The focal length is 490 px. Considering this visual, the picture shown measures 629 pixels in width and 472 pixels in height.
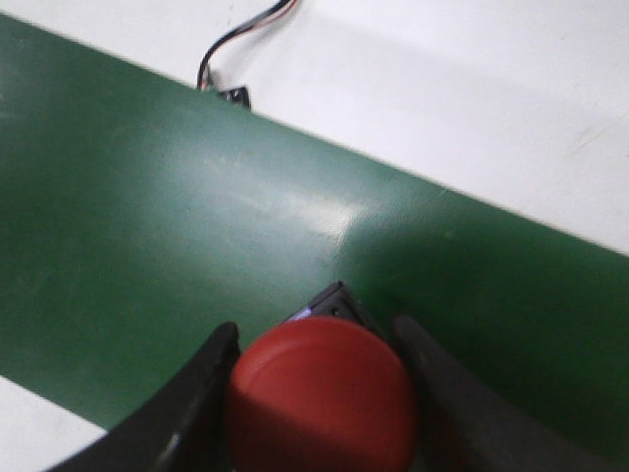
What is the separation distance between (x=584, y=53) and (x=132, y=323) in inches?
10.26

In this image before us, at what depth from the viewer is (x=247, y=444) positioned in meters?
0.09

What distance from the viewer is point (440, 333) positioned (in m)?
0.20

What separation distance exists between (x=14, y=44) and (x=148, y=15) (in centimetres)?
8.3

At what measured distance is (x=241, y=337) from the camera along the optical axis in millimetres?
208

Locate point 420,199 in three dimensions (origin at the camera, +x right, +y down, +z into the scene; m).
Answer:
(0.042, -0.015, 0.197)

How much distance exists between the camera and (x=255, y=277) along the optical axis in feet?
0.68

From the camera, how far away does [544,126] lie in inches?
10.23

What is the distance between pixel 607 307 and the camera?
0.618 ft

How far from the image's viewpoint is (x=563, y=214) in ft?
0.83

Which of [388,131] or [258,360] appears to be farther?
[388,131]

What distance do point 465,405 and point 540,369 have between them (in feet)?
0.44

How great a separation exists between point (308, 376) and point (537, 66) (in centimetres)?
24.0

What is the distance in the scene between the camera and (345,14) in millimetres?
275

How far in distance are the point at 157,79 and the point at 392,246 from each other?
4.89 inches

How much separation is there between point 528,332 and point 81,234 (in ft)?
0.62

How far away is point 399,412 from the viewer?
0.09 m

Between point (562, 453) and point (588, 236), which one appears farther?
point (588, 236)

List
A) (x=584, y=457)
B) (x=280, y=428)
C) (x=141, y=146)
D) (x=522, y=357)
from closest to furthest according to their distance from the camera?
(x=584, y=457) < (x=280, y=428) < (x=522, y=357) < (x=141, y=146)

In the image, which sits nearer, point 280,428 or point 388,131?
point 280,428

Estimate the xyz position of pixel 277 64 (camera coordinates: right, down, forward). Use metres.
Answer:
(-0.021, -0.098, 0.279)

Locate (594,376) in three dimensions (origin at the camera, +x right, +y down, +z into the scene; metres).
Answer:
(0.106, 0.053, 0.189)

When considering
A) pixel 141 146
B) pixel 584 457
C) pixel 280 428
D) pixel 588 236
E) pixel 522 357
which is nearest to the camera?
pixel 584 457
